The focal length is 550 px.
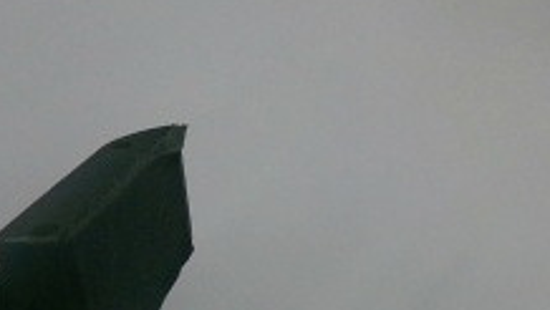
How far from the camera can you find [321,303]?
0.657 feet

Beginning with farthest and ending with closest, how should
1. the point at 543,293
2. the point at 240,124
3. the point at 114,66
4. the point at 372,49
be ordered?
1. the point at 372,49
2. the point at 114,66
3. the point at 240,124
4. the point at 543,293

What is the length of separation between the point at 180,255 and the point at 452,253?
0.151 m

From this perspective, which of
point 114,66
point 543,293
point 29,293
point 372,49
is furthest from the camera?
point 372,49

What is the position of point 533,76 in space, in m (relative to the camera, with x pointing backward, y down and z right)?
(-0.303, -0.046, 0.151)

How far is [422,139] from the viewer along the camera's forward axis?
0.263 meters

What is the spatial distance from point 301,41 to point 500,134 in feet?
0.397

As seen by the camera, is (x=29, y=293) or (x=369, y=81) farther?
(x=369, y=81)

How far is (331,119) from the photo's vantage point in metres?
0.270

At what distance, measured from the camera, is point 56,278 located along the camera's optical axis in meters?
0.073

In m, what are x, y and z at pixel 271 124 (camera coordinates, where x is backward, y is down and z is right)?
(-0.265, -0.014, -0.001)

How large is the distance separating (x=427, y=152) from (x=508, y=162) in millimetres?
41

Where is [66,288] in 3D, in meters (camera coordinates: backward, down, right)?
(-0.073, 0.017, -0.026)

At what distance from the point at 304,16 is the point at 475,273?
0.187 metres

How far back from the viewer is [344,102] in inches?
11.00

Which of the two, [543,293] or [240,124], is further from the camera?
[240,124]

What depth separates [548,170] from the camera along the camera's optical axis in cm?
25.3

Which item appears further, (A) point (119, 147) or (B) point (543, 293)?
(B) point (543, 293)

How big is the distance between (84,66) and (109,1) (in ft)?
0.191

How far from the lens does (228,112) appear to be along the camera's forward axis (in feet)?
0.886

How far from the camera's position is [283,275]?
20.9 cm

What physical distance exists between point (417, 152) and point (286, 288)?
0.319 feet

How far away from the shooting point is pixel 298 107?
27.5 centimetres
